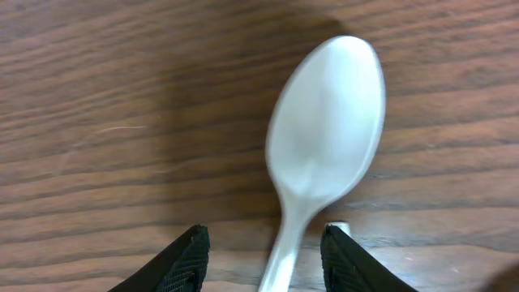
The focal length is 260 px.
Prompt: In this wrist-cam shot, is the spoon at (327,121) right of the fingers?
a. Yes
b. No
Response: a

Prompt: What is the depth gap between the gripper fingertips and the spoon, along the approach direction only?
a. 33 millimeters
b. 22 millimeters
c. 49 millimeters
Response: b

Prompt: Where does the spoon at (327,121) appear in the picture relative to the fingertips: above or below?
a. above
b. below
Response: a

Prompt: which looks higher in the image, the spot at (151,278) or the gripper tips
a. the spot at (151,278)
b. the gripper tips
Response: b

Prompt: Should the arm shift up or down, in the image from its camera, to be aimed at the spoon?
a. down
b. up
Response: b

